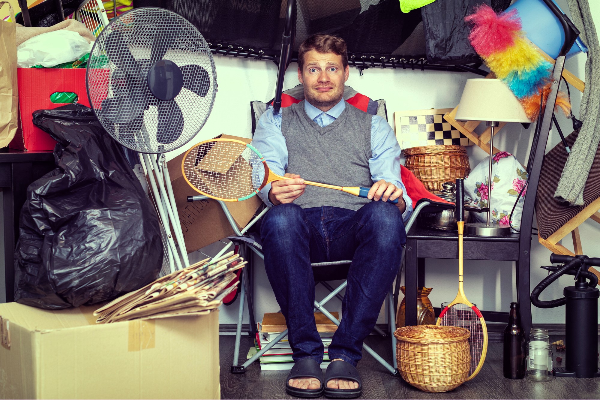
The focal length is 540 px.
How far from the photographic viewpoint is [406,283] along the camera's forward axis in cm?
208

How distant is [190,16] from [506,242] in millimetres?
1623

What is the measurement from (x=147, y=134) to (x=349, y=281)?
2.76 ft

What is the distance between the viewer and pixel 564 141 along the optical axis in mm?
2154

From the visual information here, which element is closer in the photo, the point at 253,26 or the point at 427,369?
the point at 427,369

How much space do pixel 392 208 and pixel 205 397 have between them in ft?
2.94

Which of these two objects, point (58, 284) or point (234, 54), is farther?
point (234, 54)

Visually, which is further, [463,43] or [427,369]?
[463,43]

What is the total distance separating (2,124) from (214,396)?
1.08 metres

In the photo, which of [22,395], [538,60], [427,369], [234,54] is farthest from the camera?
[234,54]

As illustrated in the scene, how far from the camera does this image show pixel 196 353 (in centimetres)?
146

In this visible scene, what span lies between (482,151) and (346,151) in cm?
80

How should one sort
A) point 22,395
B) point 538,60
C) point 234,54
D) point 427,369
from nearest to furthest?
1. point 22,395
2. point 427,369
3. point 538,60
4. point 234,54

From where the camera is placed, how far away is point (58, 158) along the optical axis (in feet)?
5.30

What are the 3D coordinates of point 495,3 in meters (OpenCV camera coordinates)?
(0.86, -0.87, 2.39)

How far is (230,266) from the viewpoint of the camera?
63.4 inches

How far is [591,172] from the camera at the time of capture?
2072 mm

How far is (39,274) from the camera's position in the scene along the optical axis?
1438 millimetres

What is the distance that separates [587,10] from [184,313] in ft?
6.52

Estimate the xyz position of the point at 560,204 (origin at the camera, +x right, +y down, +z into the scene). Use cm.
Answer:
(101, 2, 210)

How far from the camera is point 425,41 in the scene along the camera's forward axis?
2527mm

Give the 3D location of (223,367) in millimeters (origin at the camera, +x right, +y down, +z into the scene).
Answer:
(-295, 650, 2100)

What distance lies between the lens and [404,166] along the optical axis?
2381mm
